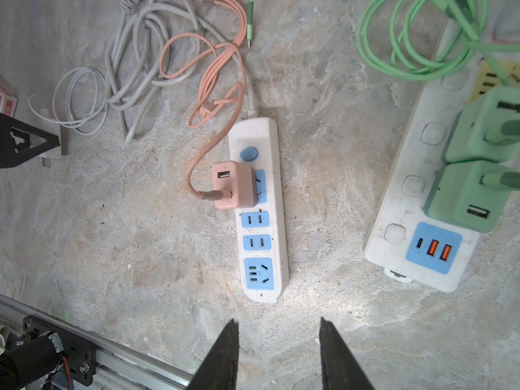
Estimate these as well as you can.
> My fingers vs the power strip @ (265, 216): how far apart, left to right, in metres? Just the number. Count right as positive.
-0.018
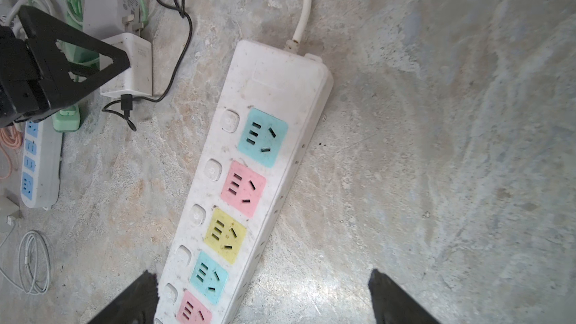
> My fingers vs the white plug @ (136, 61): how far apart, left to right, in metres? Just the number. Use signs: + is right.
-0.145
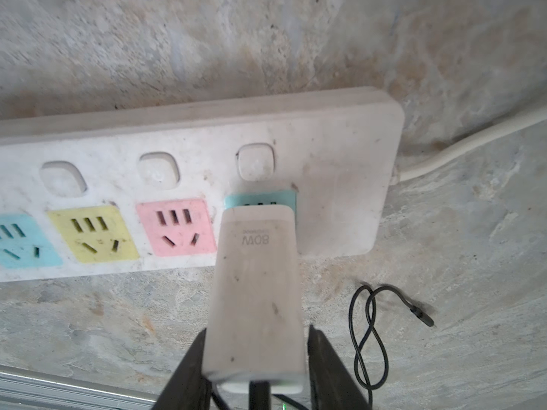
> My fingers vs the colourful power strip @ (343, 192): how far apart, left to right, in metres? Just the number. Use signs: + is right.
0.037
